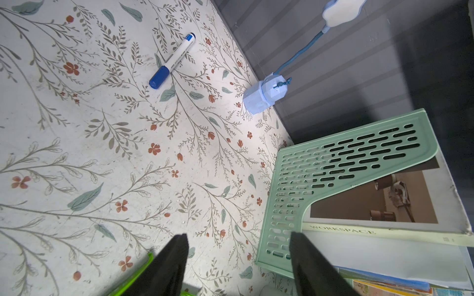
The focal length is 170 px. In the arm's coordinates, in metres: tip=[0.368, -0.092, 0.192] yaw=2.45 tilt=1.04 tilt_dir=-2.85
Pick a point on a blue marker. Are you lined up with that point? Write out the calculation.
Blue marker: pixel (158, 78)
Where the gripper would land, going straight down: (144, 224)
Gap right in the picture ≈ -0.017 m, ignoring height (the point only appears right of the landing spot because of the viewpoint)
Gap up in the picture ≈ 0.198 m
Picture right, in the arm's axes = (cos(yaw), sin(yaw)) = (cos(2.45), sin(2.45)) = (-0.770, 0.638)
Picture up, in the arm's axes = (-sin(yaw), cos(yaw)) = (-0.638, -0.770)
Move = gap right × picture right + gap up × picture up = -0.017 × (-0.770, 0.638) + 0.198 × (-0.638, -0.770) = (-0.113, -0.163) m
Goal = tip + move = (0.368, -0.092) + (-0.113, -0.163) = (0.255, -0.255) m
Distance to move = √((-0.113)² + (-0.163)²) = 0.198 m
Lined up (within 0.02 m)? 0.198 ≥ 0.02, so no
